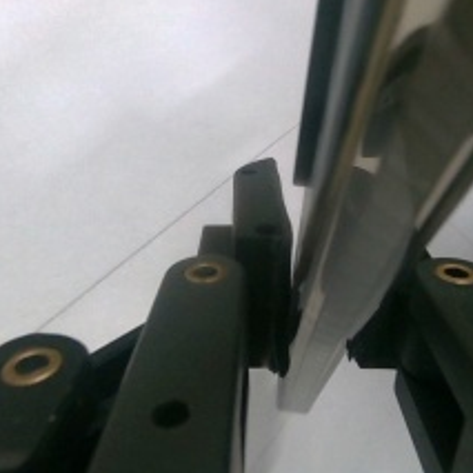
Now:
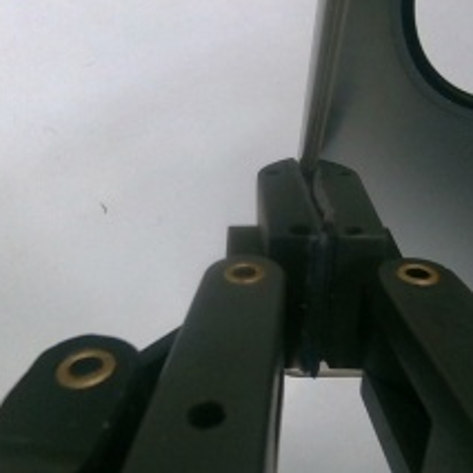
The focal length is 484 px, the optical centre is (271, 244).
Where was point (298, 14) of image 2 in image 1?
out of view
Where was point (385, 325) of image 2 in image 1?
on the gripper
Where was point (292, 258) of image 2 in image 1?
on the gripper
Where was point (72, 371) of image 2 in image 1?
on the gripper
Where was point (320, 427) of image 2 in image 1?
hidden
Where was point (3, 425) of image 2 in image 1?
on the gripper
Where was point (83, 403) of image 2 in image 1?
on the gripper
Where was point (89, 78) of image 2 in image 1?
out of view
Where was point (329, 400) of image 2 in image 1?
hidden
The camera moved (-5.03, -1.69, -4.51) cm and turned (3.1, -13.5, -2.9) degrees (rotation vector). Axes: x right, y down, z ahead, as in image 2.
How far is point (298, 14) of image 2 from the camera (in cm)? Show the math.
Same point in image 1: out of view, so can't triangulate
Estimated depth ≈ 36.1 cm
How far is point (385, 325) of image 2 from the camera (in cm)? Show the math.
Same point in image 1: it moves with the camera, so can't triangulate
Estimated depth ≈ 7.6 cm
